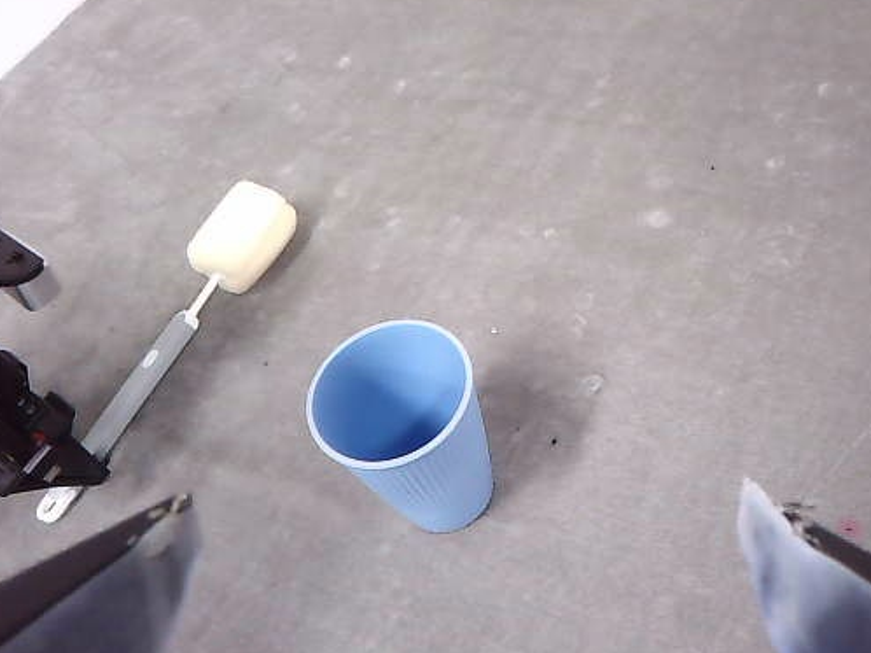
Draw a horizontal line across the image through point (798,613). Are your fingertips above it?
yes

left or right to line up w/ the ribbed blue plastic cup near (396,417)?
left

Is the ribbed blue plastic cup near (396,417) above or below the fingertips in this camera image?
above

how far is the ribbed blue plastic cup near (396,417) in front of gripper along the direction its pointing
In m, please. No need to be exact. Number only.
0.28

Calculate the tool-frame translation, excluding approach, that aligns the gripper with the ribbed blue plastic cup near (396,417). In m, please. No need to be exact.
left: 0.04, then down: 0.11

